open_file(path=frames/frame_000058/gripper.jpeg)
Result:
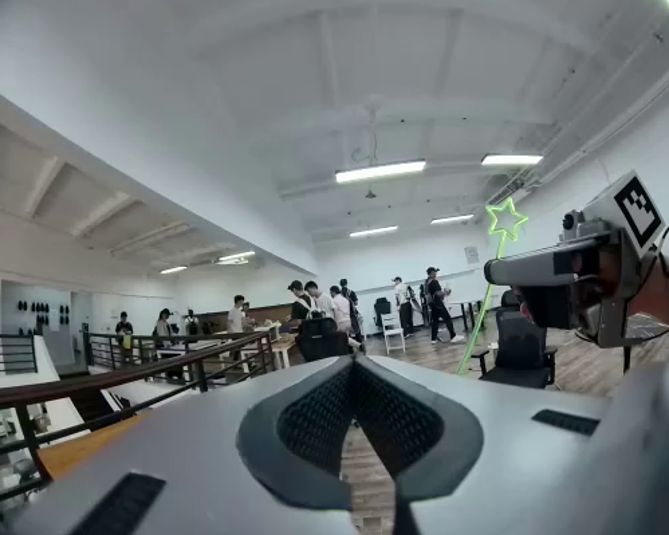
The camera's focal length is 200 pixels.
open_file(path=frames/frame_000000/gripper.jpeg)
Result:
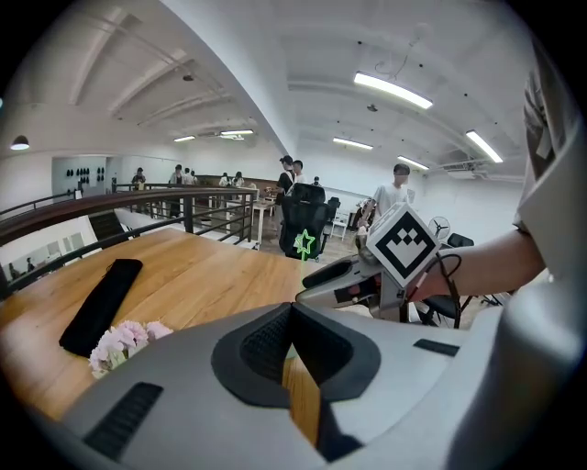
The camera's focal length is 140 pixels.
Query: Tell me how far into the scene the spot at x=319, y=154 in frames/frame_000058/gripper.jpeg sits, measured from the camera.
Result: 2.85 m.
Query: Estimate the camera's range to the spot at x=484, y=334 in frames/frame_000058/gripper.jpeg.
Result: 3.24 m.
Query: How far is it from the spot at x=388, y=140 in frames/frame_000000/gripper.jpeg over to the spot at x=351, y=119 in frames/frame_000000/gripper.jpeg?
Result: 1.42 m.
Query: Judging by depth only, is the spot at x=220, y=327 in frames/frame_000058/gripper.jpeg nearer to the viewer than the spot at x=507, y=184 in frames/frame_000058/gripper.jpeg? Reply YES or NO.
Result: NO.
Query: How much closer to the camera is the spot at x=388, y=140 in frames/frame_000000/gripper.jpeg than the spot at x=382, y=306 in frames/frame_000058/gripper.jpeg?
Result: 2.14 m.
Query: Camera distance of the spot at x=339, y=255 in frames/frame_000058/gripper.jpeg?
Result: 5.68 m.
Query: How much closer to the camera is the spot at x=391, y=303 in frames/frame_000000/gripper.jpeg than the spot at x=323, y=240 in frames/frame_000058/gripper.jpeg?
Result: 5.55 m.
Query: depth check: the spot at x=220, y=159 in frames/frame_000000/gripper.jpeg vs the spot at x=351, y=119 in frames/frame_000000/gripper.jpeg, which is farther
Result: The spot at x=220, y=159 in frames/frame_000000/gripper.jpeg.
